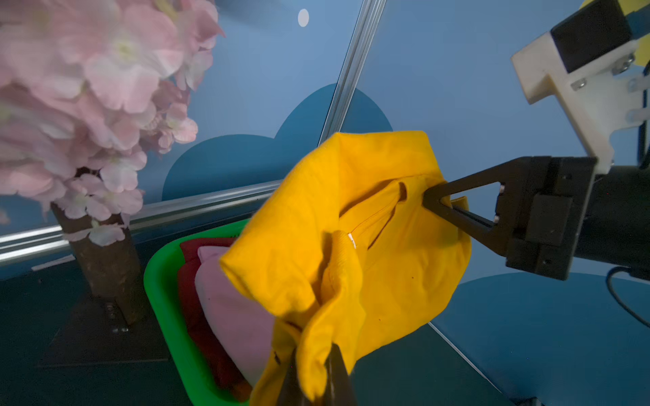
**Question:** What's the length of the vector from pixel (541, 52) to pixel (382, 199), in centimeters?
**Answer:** The distance of pixel (541, 52) from pixel (382, 199) is about 12.7cm.

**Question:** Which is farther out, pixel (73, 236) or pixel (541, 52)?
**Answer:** Of the two, pixel (73, 236) and pixel (541, 52), the farther is pixel (73, 236).

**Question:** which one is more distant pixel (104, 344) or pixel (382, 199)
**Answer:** Between pixel (104, 344) and pixel (382, 199), the greater distance from the camera belongs to pixel (104, 344).

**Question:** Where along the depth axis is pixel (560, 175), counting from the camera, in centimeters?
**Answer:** From where the picture was taken, pixel (560, 175) is about 13.3cm away.

